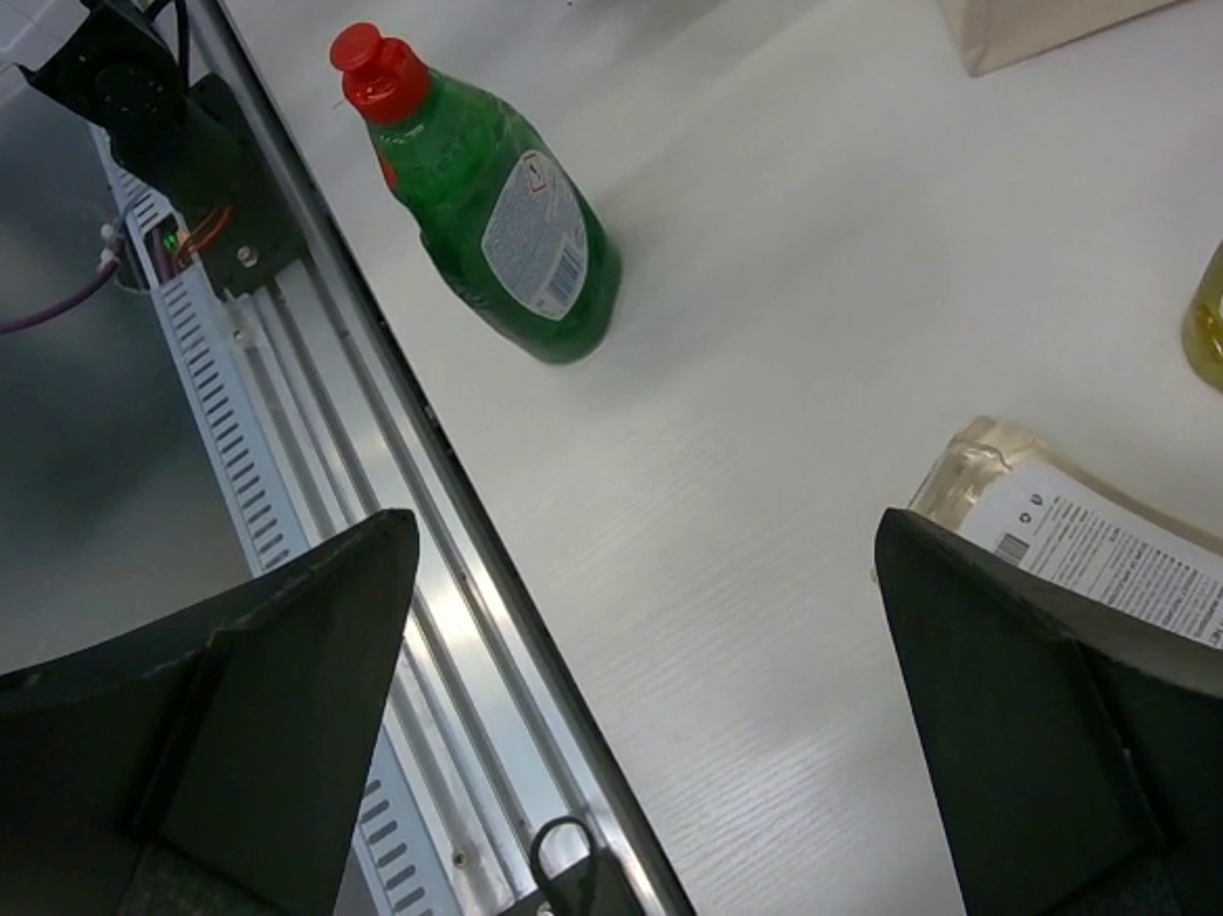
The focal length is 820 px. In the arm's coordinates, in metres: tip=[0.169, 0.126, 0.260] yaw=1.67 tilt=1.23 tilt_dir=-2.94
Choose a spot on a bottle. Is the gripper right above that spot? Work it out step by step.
Bottle: pixel (516, 243)
Where the gripper would land: (797, 643)
Offset right in the image ≈ -0.103 m
Offset up in the image ≈ 0.169 m
Image right, in the arm's axes = (cos(yaw), sin(yaw)) = (cos(1.67), sin(1.67)) = (-0.099, 0.995)
Image up, in the arm's axes = (-sin(yaw), cos(yaw)) = (-0.995, -0.099)
Move = offset right × image right + offset up × image up = -0.103 × (-0.099, 0.995) + 0.169 × (-0.995, -0.099) = (-0.158, -0.119) m
New position = tip + move = (0.169, 0.126) + (-0.158, -0.119) = (0.011, 0.007) m
Length of the move = √((-0.158)² + (-0.119)²) = 0.198 m
Lined up (within 0.02 m)? 0.198 ≥ 0.02, so no
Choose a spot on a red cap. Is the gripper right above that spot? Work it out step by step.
Red cap: pixel (387, 82)
Where the gripper would land: (797, 643)
Offset right in the image ≈ -0.112 m
Offset up in the image ≈ 0.182 m
Image right, in the arm's axes = (cos(yaw), sin(yaw)) = (cos(1.67), sin(1.67)) = (-0.099, 0.995)
Image up, in the arm's axes = (-sin(yaw), cos(yaw)) = (-0.995, -0.099)
Move = offset right × image right + offset up × image up = -0.112 × (-0.099, 0.995) + 0.182 × (-0.995, -0.099) = (-0.170, -0.129) m
New position = tip + move = (0.169, 0.126) + (-0.170, -0.129) = (-0.001, -0.003) m
Length of the move = √((-0.170)² + (-0.129)²) = 0.213 m
Lined up (within 0.02 m)? 0.213 ≥ 0.02, so no
